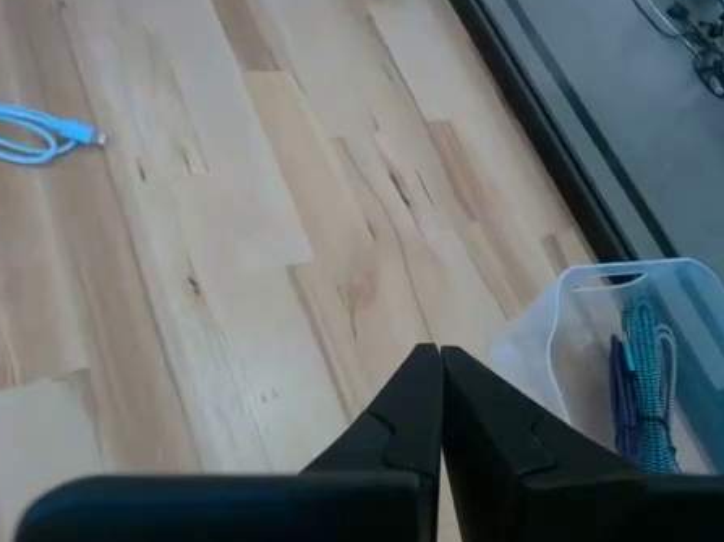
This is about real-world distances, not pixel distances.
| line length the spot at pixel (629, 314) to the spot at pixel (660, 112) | 2334mm |
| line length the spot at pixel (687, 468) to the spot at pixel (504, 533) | 362mm |
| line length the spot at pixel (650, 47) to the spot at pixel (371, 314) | 2801mm |
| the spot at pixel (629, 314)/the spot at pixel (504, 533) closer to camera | The spot at pixel (504, 533) |
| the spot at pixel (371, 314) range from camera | 323mm |
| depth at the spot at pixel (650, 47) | 2482mm |
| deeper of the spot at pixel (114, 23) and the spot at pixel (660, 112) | The spot at pixel (660, 112) |
